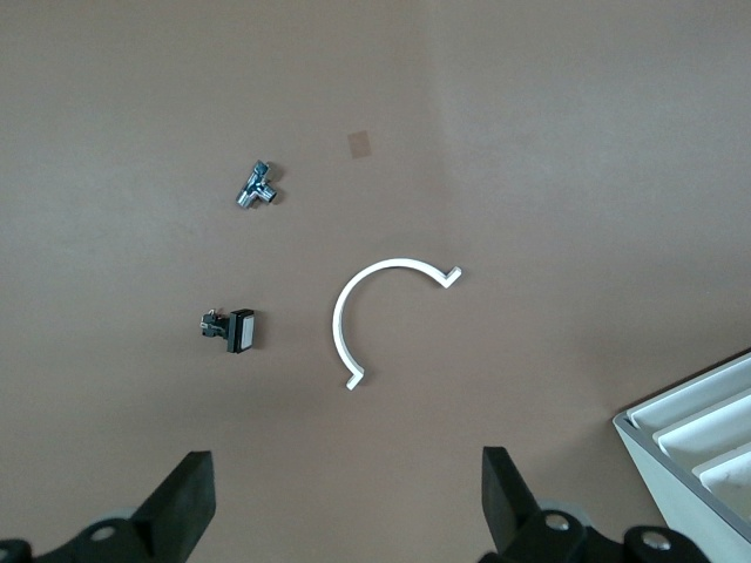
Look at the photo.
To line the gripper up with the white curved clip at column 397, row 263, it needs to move 3.1 centimetres right.
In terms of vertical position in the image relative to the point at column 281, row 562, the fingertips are further up.
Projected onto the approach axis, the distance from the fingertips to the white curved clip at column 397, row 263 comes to 38.6 centimetres.
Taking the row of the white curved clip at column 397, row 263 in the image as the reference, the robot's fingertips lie below it.
